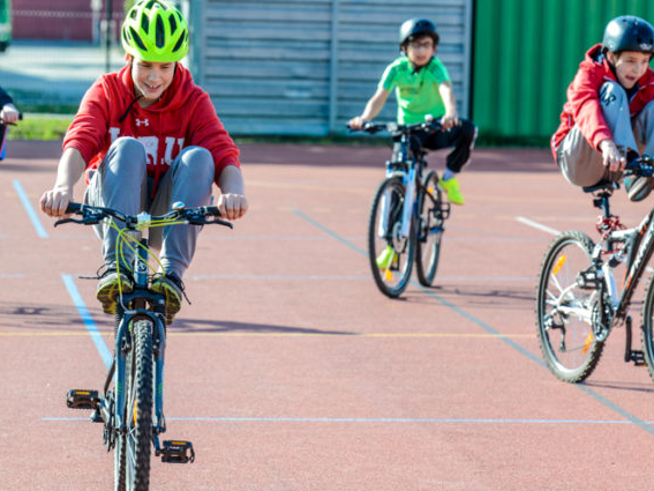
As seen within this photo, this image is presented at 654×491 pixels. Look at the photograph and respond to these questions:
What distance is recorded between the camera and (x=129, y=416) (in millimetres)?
8265

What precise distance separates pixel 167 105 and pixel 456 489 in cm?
176

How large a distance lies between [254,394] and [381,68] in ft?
104

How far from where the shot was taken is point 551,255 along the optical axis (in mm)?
13794

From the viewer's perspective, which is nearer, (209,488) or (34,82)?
(209,488)

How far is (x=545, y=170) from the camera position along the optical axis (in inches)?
1454

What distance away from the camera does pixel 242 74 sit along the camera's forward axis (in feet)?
143

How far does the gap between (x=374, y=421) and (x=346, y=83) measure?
3252 cm

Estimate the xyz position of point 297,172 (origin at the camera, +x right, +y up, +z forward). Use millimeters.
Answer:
(-383, 927, 34613)

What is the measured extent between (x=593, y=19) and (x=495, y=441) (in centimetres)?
3295

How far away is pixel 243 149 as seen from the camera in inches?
1601

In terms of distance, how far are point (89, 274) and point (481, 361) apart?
4.99 m

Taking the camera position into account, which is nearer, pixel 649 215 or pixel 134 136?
pixel 134 136

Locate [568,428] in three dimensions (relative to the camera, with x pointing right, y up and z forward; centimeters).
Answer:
(104, -79, 1173)

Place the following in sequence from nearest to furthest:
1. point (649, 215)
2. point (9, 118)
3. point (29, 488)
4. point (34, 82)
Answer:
point (29, 488)
point (649, 215)
point (9, 118)
point (34, 82)

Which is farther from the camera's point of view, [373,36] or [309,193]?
[373,36]

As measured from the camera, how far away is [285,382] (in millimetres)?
13140

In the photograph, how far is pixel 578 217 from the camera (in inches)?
1066

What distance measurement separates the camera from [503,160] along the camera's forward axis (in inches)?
1564

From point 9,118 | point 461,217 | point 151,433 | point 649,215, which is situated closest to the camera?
point 151,433

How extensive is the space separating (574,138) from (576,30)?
103ft

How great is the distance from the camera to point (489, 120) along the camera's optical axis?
146ft

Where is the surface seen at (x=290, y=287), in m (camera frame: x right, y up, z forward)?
(-0.25, -0.28, 18.54)
